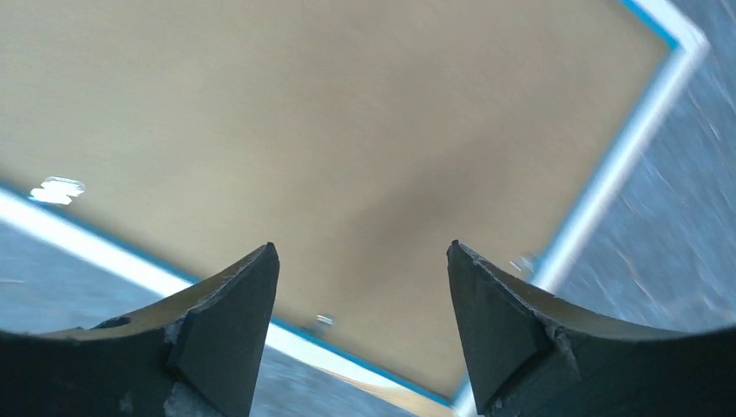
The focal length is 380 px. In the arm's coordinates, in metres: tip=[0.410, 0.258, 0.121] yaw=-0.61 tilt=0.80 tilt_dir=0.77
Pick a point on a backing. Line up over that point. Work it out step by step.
Backing: pixel (347, 130)
Going straight down, the gripper lands at: (335, 219)
Gap right in the picture ≈ 0.009 m
Gap up in the picture ≈ 0.057 m
Picture right, in the arm's axes = (cos(yaw), sin(yaw)) = (cos(-0.61), sin(-0.61)) = (0.820, -0.573)
Picture up, in the arm's axes = (-sin(yaw), cos(yaw)) = (0.573, 0.820)
Move = gap right * picture right + gap up * picture up = 0.009 * (0.820, -0.573) + 0.057 * (0.573, 0.820) = (0.040, 0.042) m
New position = tip + move = (0.410, 0.258) + (0.040, 0.042) = (0.450, 0.300) m
Length of the move = sqrt(0.040^2 + 0.042^2) = 0.058 m
Lined up already (within 0.02 m)? 0.058 >= 0.02, so no
